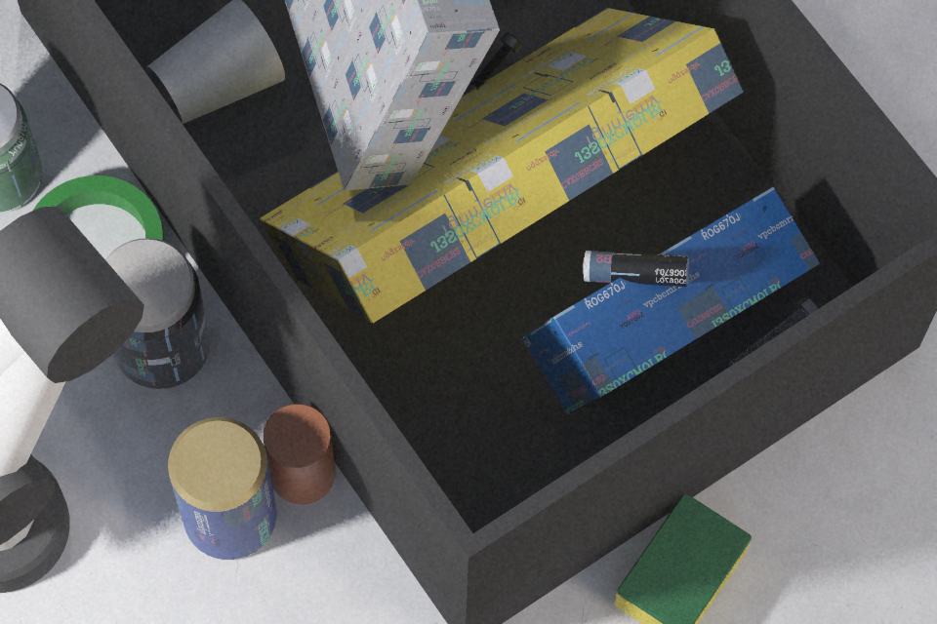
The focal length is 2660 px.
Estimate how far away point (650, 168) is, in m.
1.984
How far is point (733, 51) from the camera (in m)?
1.903
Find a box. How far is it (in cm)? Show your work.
Position in the image: (671, 314)
Edges: (545, 376), (796, 225)
Size in pixels = √((796 - 545)² + (376 - 225)²) = 293 px
Actual size ≈ 20.4 cm
Distance from the camera = focal length · actual size / size in pixels = 2660 · 20.4 / 293 = 185.2 cm
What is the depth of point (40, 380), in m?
1.653
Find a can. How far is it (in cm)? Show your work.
Position in the image: (223, 487)
Edges: (175, 498), (270, 479)
Size in pixels = √((270 - 175)² + (498 - 479)²) = 97 px
Actual size ≈ 6.4 cm
Distance from the camera = focal length · actual size / size in pixels = 2660 · 6.4 / 97 = 175.5 cm
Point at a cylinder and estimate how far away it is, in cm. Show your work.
Position in the image: (300, 453)
Edges: (267, 457), (332, 450)
Size in pixels = √((332 - 267)² + (457 - 450)²) = 65 px
Actual size ≈ 4.4 cm
Distance from the camera = focal length · actual size / size in pixels = 2660 · 4.4 / 65 = 180.1 cm
